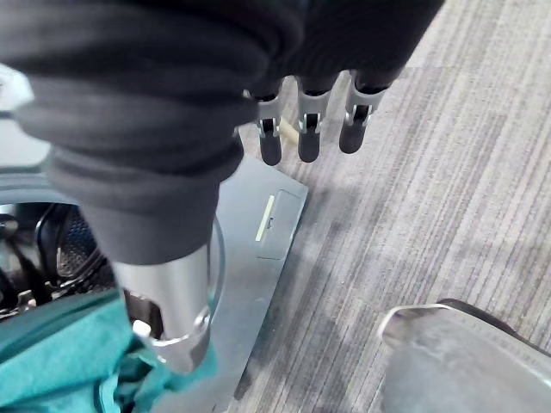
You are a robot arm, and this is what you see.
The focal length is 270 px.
**Question:** For this image, is the spot at (484, 259) less than 60 cm away from the camera?
**Answer:** Yes

**Question:** Which is further off, the spot at (306, 316) or the spot at (126, 248)? Tell me briefly.
**Answer:** The spot at (306, 316), I'd say.

**Question:** please estimate depth for the spot at (139, 86)
Round it. Answer in a sentence.
**Answer:** I'd say 4 cm.

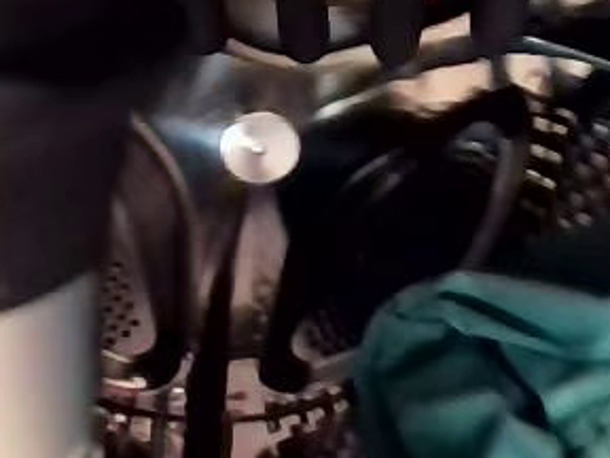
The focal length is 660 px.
**Question:** For this image, is the spot at (79, 456) less than 4.9 cm away from the camera?
**Answer:** No

**Question:** Which is further off, the spot at (60, 452) or the spot at (320, 32)? Tell me briefly.
**Answer:** The spot at (320, 32), I'd say.

**Question:** please estimate depth for the spot at (388, 3)
Round it. Answer in a sentence.
**Answer:** I'd say 15 cm.

